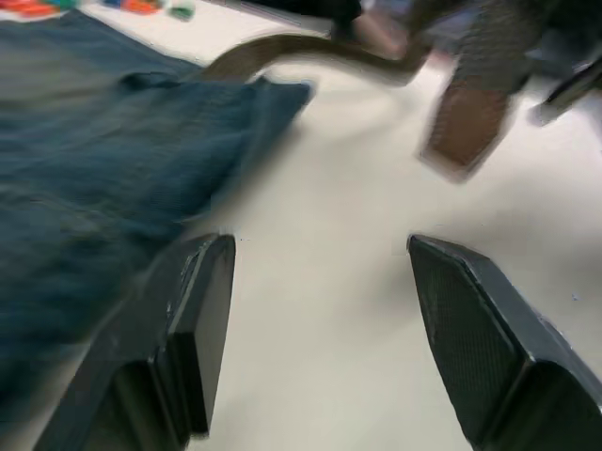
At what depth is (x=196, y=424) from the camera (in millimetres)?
64

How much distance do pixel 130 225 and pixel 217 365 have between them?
0.11 m

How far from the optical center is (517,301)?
6.3 cm

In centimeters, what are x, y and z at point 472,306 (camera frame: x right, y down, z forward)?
(3.0, 1.4, 6.5)

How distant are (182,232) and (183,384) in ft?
0.35

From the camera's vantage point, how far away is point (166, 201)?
0.559ft

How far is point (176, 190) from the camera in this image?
0.18m

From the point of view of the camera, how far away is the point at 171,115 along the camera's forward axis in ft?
0.80

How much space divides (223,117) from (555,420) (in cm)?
22.0

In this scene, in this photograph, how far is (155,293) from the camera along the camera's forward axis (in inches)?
2.48

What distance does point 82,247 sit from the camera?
14.7cm

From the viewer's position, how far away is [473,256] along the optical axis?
75mm

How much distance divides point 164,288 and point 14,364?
0.09 meters

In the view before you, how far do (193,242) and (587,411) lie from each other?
71 mm

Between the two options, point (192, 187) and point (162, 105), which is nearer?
point (192, 187)

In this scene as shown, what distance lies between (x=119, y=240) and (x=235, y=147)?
8.4cm

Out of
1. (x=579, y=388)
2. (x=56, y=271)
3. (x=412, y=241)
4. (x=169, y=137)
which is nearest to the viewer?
(x=579, y=388)

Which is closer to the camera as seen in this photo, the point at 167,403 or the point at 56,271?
the point at 167,403

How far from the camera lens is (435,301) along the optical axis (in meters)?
0.08

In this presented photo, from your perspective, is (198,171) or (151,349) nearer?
(151,349)

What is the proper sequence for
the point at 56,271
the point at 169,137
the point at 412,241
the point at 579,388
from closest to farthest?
the point at 579,388
the point at 412,241
the point at 56,271
the point at 169,137

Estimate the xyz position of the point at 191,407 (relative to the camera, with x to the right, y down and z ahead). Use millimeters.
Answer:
(-18, 31, 62)

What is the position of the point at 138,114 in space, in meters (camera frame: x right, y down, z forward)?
(-0.107, -0.074, 0.245)
